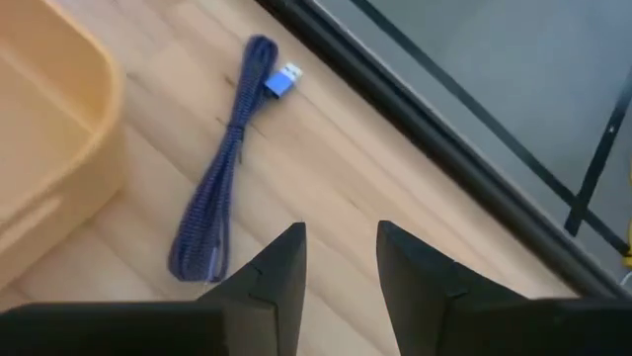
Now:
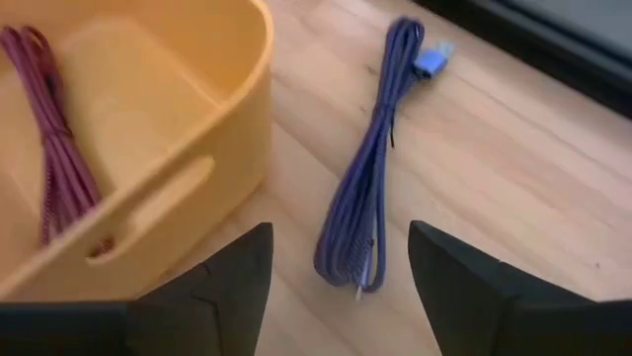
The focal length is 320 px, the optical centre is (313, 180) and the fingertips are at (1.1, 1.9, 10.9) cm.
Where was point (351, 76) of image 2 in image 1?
[209, 86]
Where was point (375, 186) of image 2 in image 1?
[222, 196]
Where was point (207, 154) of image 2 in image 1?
[56, 196]
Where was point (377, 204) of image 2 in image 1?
[224, 213]
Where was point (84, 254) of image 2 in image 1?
out of view
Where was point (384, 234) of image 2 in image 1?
[229, 235]
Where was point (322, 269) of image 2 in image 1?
[175, 271]
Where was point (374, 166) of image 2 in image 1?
[223, 182]
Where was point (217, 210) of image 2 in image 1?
[70, 223]
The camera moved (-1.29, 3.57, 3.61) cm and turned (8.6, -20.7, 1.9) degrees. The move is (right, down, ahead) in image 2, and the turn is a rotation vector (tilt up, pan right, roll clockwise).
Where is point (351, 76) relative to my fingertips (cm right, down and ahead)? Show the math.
In image 1: (209, 86)
Lens distortion: small
Corrected for the turn = (209, 86) rotated by (-8.6, 20.7, -1.9) degrees = (327, 141)
Parallax in y = 141 - 76 = 65 px
Pixels from centre = 141 - 180 = -39 px
Depth = (focal length * move down - pixels from centre * move ahead) / parallax = (320 * 3.57 - (-39) * 3.61) / 65 = (1142.4 - (-140.79)) / 65 = 1283.19 / 65 = 19.7 cm
Right of the camera = (x - centre x) * depth / focal length = (351 - 313) * 19.7 / 320 = 2.3 cm
Down from the camera = (y - centre y) * depth / focal length = (76 - 180) * 19.7 / 320 = -6.4 cm
From the fingertips = (right, down, depth) - fingertips = (2.3, -6.4, 19.7) - (1.1, 1.9, 10.9) = (1.2, -8.3, 8.8) cm
Between the fingers? no
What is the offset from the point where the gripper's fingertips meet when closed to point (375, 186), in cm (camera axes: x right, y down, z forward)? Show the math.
In image 1: (222, 196)
Lens distortion: small
Corrected for the turn = (222, 196) rotated by (-8.6, 20.7, -1.9) degrees = (341, 245)
Parallax in y = 245 - 186 = 59 px
Pixels from centre = 245 - 180 = 65 px
Depth = (focal length * move down - pixels from centre * move ahead) / parallax = (320 * 3.57 - 65 * 3.61) / 59 = (1142.4 - 234.65) / 59 = 907.75 / 59 = 15.4 cm
Right of the camera = (x - centre x) * depth / focal length = (375 - 313) * 15.4 / 320 = 3.0 cm
Down from the camera = (y - centre y) * depth / focal length = (186 - 180) * 15.4 / 320 = 0.3 cm
From the fingertips = (right, down, depth) - fingertips = (3.0, 0.3, 15.4) - (1.1, 1.9, 10.9) = (1.9, -1.6, 4.5) cm
Between the fingers? no
